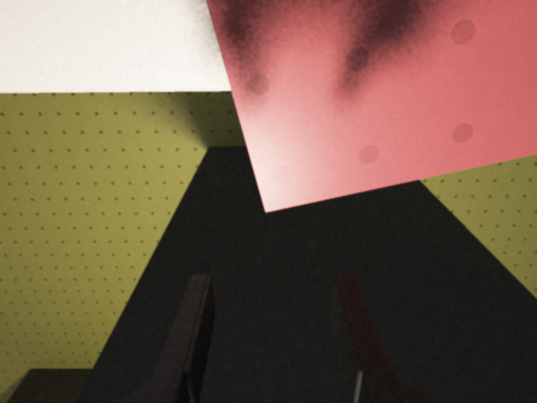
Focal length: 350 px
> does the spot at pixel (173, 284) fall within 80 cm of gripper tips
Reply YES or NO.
YES
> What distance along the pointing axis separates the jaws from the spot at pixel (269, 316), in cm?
23.4 cm
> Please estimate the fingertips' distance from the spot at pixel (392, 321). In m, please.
0.364 m
